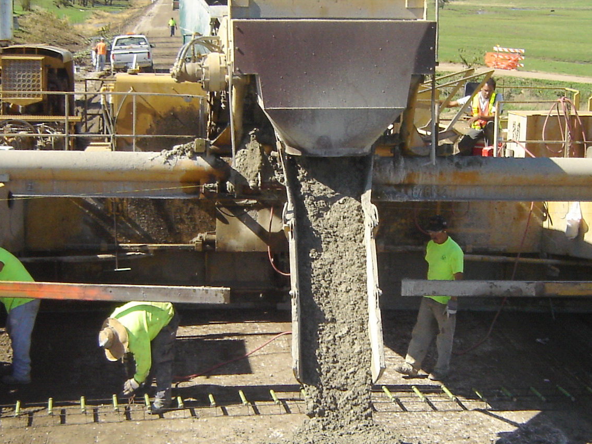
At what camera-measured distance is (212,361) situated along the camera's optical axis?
9596 mm

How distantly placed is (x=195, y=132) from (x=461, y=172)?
3765mm

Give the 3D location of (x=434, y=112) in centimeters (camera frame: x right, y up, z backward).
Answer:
(111, 87, -794)

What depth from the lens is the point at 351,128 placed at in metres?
7.74

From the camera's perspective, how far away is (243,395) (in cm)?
862

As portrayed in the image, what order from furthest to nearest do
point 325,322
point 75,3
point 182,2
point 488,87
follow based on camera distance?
point 75,3 > point 182,2 > point 488,87 > point 325,322

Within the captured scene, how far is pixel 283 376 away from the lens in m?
9.22

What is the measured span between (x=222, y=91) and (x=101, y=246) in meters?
2.81

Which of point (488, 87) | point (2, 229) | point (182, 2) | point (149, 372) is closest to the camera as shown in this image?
point (149, 372)

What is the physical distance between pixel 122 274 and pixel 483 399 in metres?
4.21

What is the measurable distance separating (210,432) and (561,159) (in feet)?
13.0

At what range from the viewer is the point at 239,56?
7.62 m

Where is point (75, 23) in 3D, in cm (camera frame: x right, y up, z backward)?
(-1218, 1088, -5570)

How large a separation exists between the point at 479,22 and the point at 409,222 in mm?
64087

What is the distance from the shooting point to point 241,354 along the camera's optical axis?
9.81 meters

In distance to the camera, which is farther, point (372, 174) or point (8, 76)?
point (8, 76)

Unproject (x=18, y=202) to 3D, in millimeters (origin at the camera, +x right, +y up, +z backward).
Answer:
(-2946, 199, -10556)

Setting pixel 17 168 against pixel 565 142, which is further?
pixel 565 142

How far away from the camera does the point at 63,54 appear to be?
14698mm

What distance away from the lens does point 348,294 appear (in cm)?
727

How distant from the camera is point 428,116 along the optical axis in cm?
995

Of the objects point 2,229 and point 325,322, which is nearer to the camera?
point 325,322

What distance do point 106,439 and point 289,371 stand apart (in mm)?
2175
